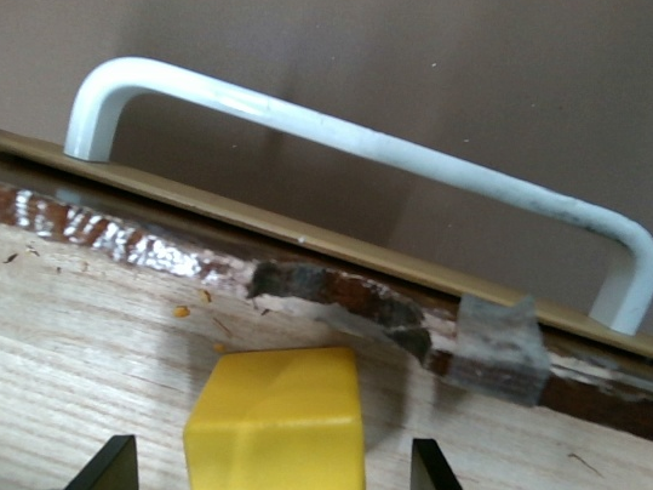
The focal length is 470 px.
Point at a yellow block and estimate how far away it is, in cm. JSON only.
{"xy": [273, 438], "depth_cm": 12.8}
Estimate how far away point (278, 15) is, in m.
0.245
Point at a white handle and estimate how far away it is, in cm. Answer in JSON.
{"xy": [121, 78], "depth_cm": 12.2}
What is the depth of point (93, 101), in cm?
12.4
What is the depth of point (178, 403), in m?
0.182
